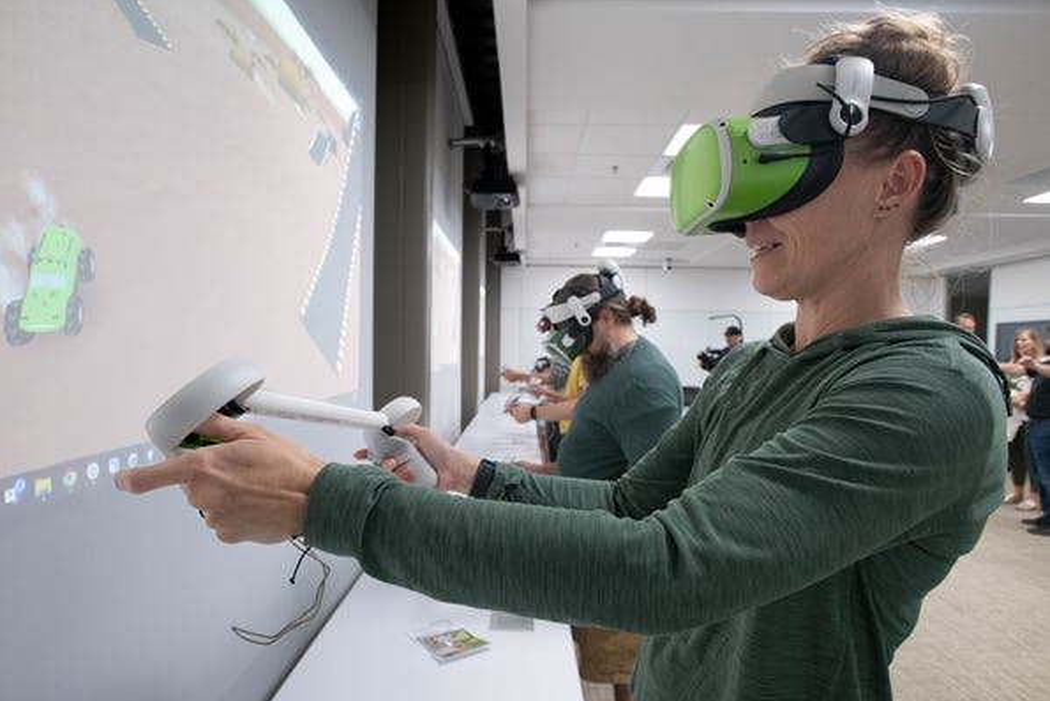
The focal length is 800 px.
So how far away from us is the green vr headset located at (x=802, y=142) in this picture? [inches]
Approximately 26.6 in
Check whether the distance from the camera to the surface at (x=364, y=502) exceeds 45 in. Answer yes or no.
No
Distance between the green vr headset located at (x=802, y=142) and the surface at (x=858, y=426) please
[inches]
Approximately 10.4 in
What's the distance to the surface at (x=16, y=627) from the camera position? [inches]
Approximately 25.8 in
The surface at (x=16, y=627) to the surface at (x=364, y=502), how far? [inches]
Approximately 13.8 in
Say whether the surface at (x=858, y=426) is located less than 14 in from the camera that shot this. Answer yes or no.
No
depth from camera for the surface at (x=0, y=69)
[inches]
Approximately 23.7 in
